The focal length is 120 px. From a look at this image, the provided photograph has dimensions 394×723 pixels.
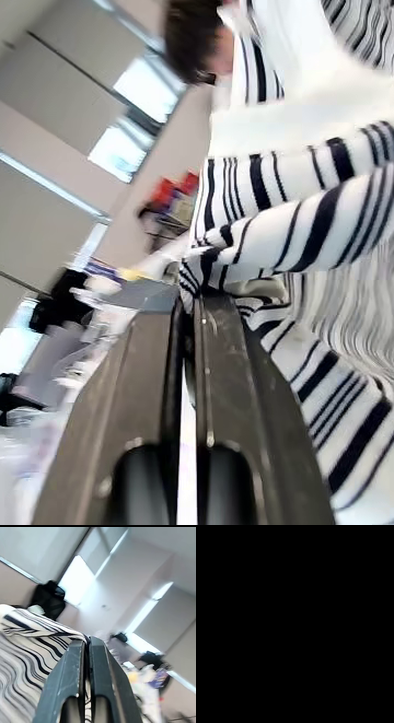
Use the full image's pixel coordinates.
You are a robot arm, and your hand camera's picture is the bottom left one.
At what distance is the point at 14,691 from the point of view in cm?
12.2

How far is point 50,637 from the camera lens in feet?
0.340

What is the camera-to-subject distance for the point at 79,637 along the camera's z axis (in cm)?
9.0

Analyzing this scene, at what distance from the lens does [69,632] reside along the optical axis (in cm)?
9.4

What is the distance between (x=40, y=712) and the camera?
0.047m

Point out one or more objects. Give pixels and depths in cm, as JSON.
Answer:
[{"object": "T-shirt", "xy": [8, 650], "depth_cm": 12.5}]

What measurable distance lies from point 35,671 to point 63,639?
0.048 metres

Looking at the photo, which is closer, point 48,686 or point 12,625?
point 48,686

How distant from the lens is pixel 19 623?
0.359ft

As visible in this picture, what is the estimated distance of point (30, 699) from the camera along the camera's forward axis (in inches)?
4.36

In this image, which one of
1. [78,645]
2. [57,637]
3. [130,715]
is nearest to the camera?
[130,715]

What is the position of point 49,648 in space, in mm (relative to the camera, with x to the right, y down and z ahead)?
(-43, 21, 108)

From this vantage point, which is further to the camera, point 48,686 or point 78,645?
point 78,645

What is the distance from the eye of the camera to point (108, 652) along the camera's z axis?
7.3 cm

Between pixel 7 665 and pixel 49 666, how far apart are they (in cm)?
5.9

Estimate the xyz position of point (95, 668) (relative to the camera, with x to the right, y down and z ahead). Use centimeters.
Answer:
(-0.1, 2.2, 6.0)

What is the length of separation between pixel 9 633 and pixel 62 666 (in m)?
0.093

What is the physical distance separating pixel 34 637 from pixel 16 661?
4.0cm
